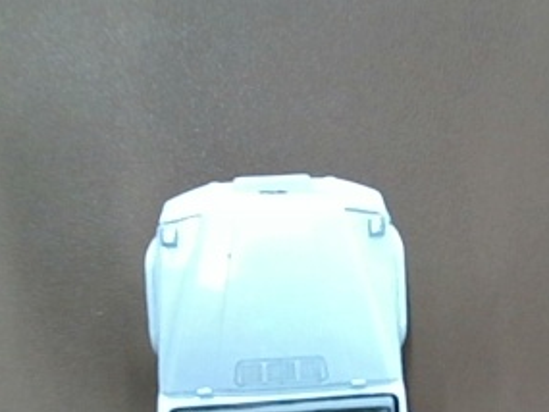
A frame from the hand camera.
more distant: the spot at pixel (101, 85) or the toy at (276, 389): The spot at pixel (101, 85)
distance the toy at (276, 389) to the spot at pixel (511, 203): 75 mm
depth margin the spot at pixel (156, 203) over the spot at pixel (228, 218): 30 mm
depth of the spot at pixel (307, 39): 173 mm
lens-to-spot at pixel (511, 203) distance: 171 mm
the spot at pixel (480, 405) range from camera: 169 mm
